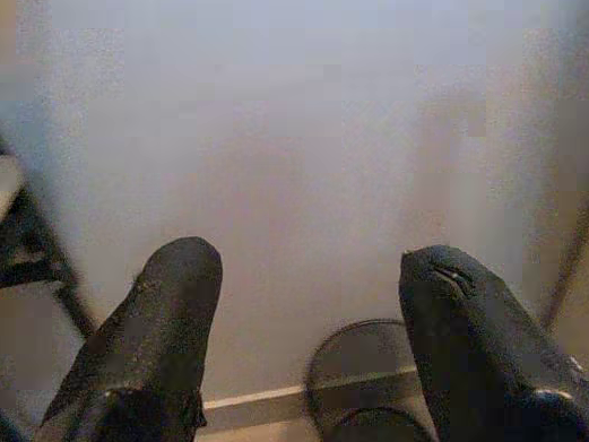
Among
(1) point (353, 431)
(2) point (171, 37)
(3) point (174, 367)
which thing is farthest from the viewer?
(1) point (353, 431)

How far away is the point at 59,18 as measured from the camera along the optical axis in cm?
42.2

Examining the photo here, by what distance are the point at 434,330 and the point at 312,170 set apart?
0.487 m

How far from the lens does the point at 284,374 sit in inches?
31.47

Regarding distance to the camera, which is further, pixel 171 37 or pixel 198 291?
pixel 171 37

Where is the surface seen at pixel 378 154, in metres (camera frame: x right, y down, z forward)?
(0.101, -0.080, 0.563)

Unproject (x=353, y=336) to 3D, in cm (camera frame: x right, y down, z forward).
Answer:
(9.7, 19.3, 76.6)

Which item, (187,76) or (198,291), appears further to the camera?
(187,76)

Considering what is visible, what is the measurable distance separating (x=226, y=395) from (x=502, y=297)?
0.806 meters

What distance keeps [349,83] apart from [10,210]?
0.378 metres

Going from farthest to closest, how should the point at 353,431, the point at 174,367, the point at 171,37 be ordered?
the point at 353,431 → the point at 171,37 → the point at 174,367

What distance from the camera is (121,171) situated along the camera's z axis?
520mm

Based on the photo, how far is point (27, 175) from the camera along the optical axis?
501 millimetres

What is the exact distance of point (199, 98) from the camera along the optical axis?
19.19 inches

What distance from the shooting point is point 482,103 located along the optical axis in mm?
544

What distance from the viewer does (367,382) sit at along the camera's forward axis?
0.818m

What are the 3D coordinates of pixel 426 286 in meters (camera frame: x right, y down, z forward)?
(0.024, 0.012, 0.086)

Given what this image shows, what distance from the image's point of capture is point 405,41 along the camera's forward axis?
1.599ft

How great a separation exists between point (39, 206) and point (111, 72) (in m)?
0.186

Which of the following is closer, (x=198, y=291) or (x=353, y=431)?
(x=198, y=291)

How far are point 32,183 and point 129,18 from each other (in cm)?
21.9

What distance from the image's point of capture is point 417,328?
9.2 cm
